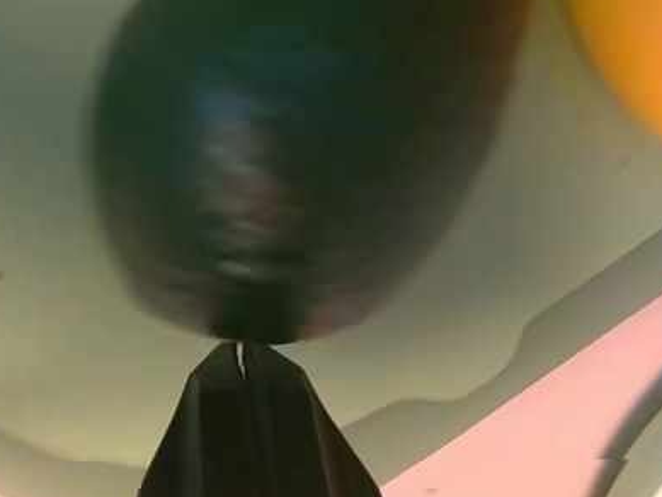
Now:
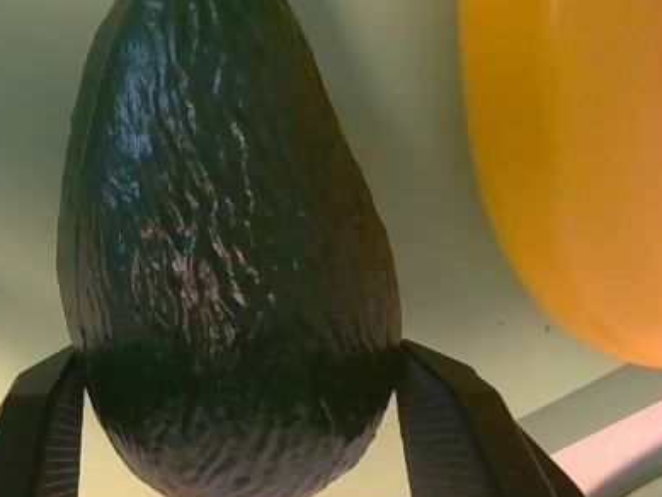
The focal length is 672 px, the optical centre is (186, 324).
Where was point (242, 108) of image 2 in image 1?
out of view
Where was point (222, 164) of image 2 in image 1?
out of view
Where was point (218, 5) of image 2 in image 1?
out of view
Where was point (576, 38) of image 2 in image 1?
out of view
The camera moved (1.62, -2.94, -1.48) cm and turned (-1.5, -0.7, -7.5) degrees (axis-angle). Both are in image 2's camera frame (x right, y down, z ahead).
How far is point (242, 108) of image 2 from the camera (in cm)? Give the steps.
Match in image 1: out of view, so can't triangulate
Depth by eye: about 9.1 cm
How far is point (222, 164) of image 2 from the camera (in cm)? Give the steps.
Match in image 1: out of view, so can't triangulate
Depth by eye: about 9.2 cm
